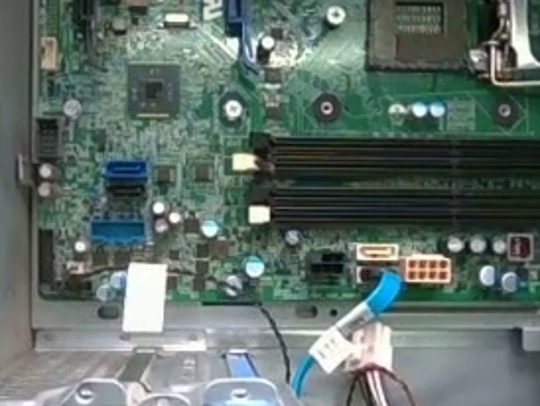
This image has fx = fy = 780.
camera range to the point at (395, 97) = 13.2 inches.
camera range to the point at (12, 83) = 11.5 inches.
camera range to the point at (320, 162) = 12.7 inches.
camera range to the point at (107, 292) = 12.3 inches.
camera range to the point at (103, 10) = 12.8 inches.
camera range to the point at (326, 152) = 12.8 inches.
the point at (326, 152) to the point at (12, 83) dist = 5.0 inches.
